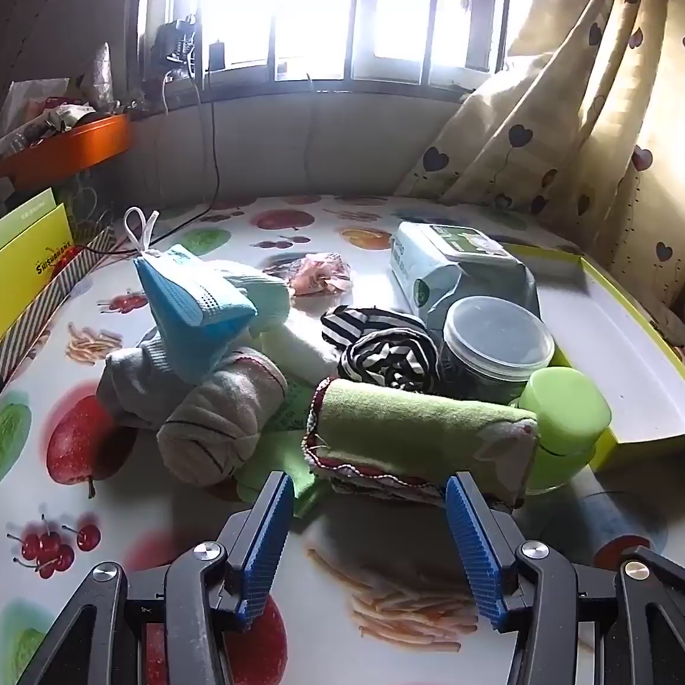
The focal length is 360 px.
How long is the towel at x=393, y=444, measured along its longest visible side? 11.2 cm.
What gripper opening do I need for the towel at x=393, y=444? 5.0 cm.
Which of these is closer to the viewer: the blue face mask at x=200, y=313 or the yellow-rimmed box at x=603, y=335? The blue face mask.
